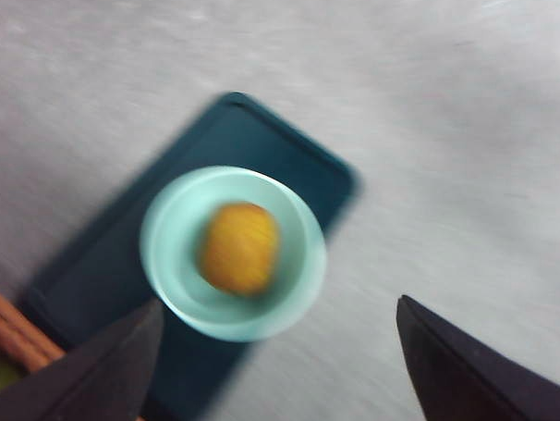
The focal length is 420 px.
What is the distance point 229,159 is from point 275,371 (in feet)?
0.612

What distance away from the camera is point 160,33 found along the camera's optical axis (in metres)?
0.434

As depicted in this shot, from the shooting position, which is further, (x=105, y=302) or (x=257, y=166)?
(x=257, y=166)

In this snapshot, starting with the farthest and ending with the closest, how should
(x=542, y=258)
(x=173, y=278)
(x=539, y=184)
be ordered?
1. (x=539, y=184)
2. (x=542, y=258)
3. (x=173, y=278)

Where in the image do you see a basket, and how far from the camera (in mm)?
(6, 328), 250 mm

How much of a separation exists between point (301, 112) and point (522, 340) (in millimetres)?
286

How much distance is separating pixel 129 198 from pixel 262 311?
15.2 cm

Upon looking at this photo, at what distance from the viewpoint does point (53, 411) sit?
7.4cm

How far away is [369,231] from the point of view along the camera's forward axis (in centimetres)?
38.0

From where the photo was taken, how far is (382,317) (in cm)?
35.0

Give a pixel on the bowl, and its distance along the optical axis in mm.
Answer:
(168,232), 312 mm

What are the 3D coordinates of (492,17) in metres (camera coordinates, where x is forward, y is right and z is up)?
(0.521, 0.263, 0.240)

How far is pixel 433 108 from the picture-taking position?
44.8cm

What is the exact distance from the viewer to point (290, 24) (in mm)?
467

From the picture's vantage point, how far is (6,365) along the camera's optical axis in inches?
9.90

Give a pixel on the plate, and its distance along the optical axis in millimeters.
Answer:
(187, 254), 332 millimeters

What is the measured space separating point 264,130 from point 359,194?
0.110 meters

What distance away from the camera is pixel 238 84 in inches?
16.64

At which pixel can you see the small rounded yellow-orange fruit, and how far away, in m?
(238,248), 0.306 m

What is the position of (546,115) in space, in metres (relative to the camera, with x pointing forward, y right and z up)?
(0.468, 0.297, 0.106)
